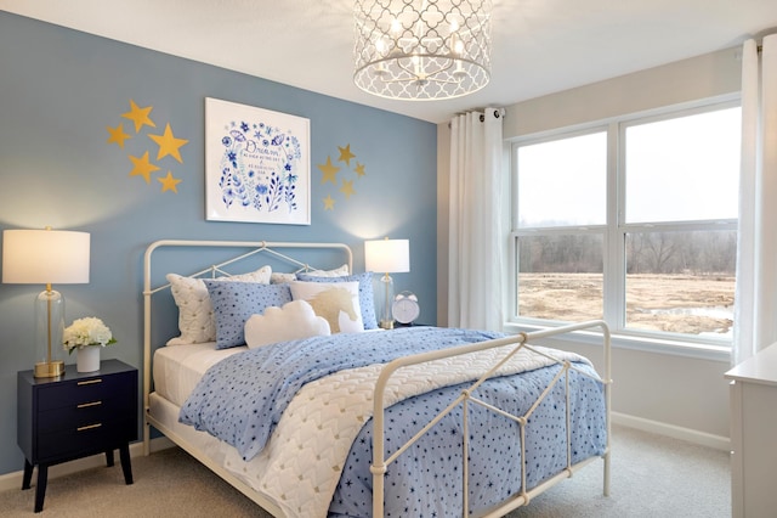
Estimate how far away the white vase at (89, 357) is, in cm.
256.2
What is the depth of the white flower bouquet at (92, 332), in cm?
253.7
